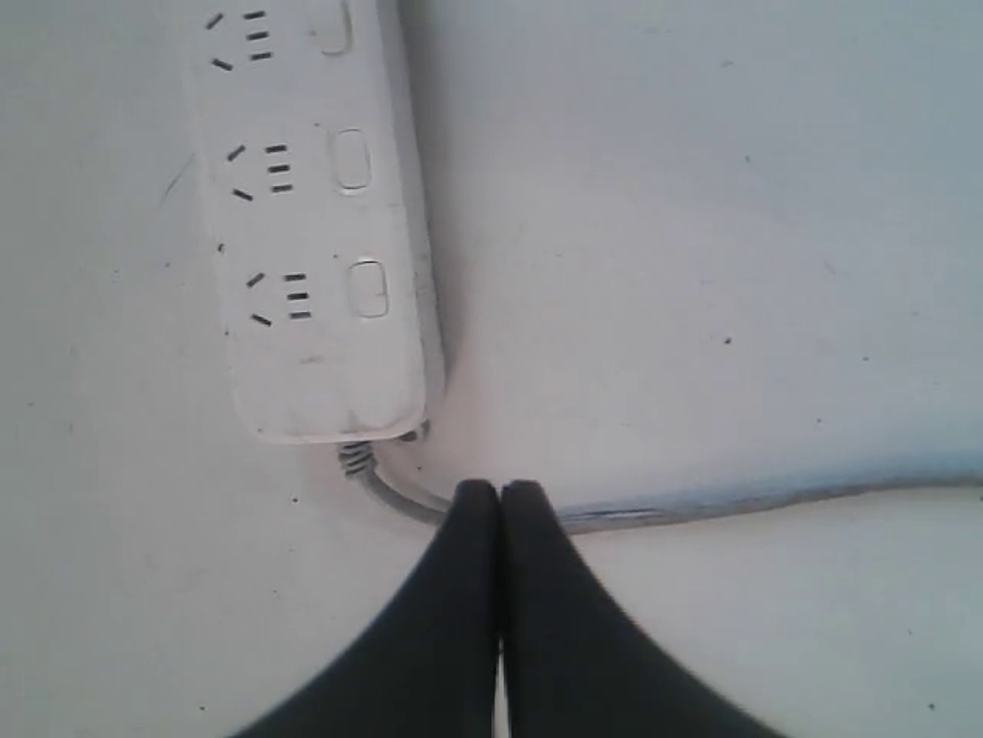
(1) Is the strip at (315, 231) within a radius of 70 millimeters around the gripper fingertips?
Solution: no
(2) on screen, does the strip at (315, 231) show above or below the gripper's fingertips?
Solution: above
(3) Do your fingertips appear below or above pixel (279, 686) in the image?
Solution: above
